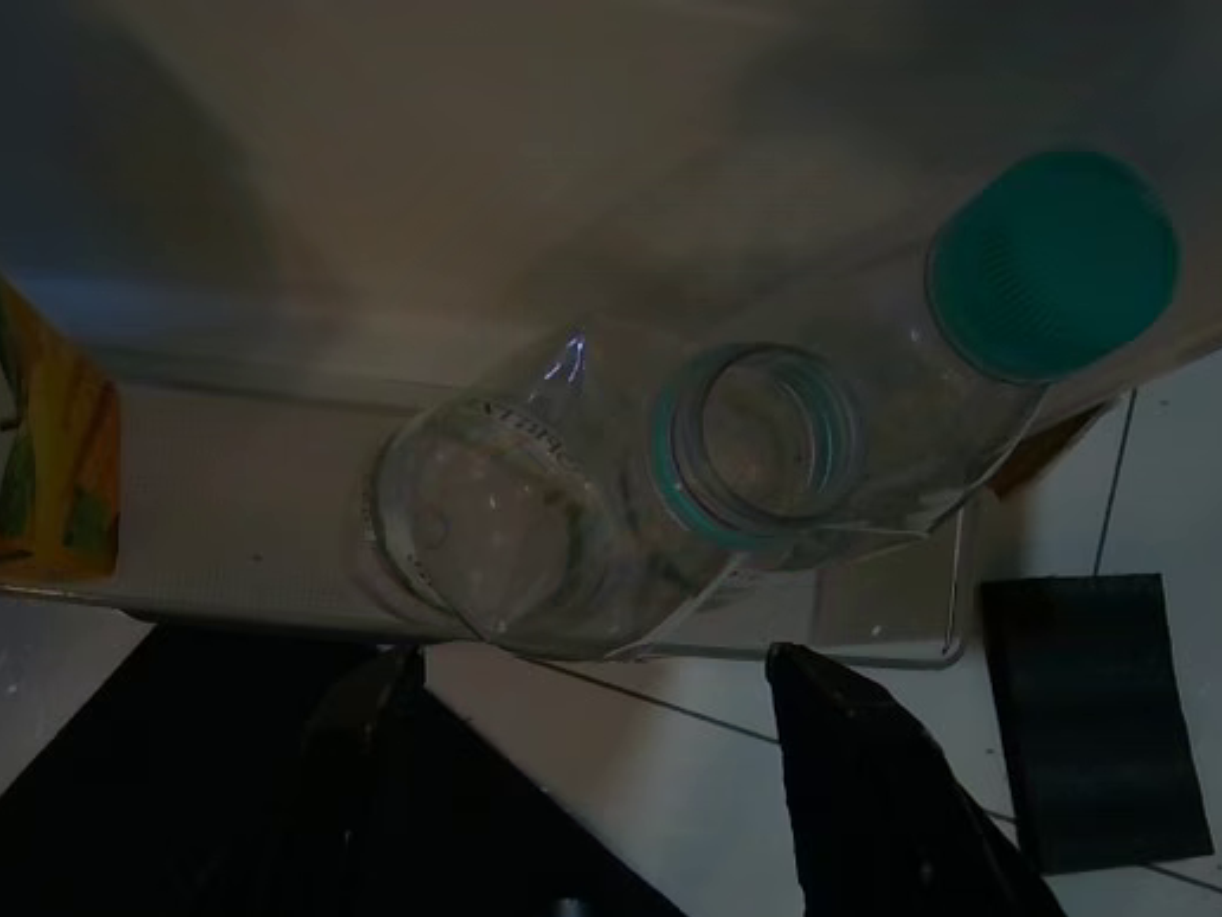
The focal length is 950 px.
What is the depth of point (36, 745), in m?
0.603
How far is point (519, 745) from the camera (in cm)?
64.6
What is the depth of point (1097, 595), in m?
0.701
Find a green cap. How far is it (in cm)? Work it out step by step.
Location: (1052, 271)
Opposite edges: (999, 177), (1101, 353)
Apparent size = sqrt((1101 - 999)^2 + (353 - 177)^2) = 203 px
Real size ≈ 3.0 cm
Depth = focal length * real size / apparent size = 950 * 3.0 / 203 = 14.0 cm
